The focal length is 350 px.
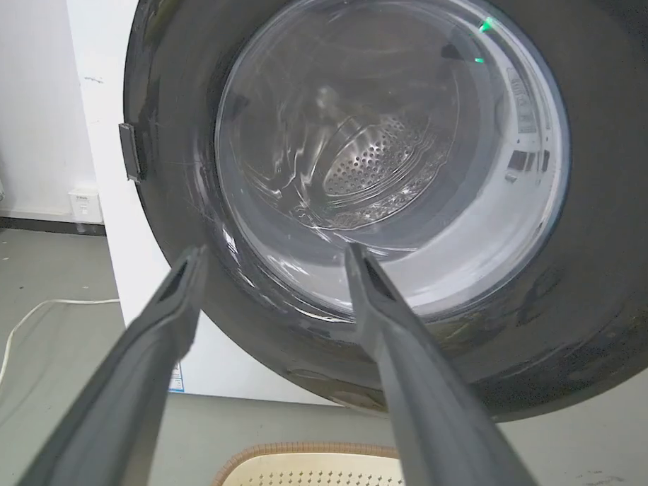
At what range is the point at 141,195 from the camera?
1.177ft

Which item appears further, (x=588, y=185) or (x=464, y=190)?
(x=464, y=190)

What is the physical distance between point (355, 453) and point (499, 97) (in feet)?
1.447

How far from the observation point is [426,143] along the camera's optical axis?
1.401 feet

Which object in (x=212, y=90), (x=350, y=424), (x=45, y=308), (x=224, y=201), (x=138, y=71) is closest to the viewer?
(x=138, y=71)

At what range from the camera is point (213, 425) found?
57.1cm

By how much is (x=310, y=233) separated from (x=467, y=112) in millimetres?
234

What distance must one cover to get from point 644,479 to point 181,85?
0.916m

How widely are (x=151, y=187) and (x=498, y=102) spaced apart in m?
0.381

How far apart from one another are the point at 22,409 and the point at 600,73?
0.913 m

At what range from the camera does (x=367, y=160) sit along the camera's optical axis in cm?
43.5

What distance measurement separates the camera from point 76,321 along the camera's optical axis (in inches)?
28.53

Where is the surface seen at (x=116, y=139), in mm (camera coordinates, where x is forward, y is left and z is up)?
(351, 229, 113)

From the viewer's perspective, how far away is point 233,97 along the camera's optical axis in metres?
0.361

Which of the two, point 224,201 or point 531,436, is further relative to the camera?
point 531,436

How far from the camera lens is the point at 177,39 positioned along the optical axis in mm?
295

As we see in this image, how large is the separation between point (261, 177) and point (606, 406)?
815mm

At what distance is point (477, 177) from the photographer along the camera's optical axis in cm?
42.3

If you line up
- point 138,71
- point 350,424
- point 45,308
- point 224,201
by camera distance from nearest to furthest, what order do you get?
point 138,71 < point 224,201 < point 350,424 < point 45,308

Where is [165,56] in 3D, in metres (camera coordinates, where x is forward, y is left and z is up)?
(0.300, 0.148, 0.174)

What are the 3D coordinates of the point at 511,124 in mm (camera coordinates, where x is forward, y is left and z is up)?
(393, -203, 130)

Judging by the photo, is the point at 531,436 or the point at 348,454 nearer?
the point at 348,454

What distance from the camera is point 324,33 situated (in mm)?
348
